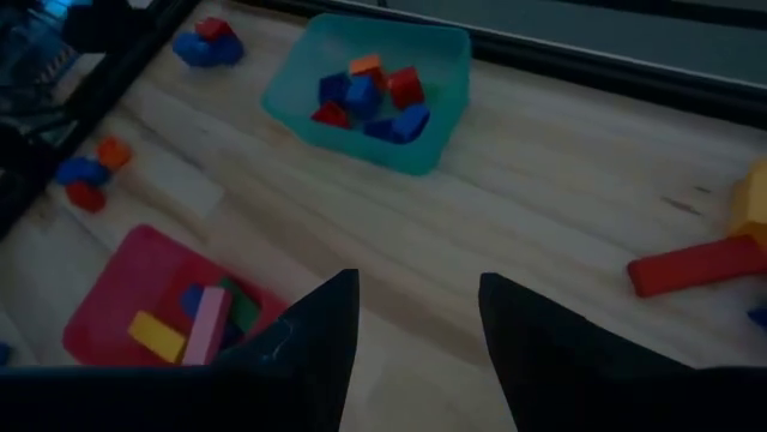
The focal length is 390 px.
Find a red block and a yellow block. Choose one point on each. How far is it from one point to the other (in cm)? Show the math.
Red block: at (710, 263), depth ≈ 26.1 cm
Yellow block: at (150, 331), depth ≈ 37.9 cm
Offset in the image plane ≈ 45.9 cm
Depth offset = 37.9 − 26.1 = 11.8 cm
Straight-line distance = √(offset in the image plane² + depth offset²) = √(45.9² + 11.8²) = 47.4 cm
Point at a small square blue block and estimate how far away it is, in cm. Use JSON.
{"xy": [333, 84], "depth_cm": 41.9}
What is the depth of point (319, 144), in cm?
41.5
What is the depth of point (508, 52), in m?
0.38
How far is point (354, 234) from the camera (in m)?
0.37
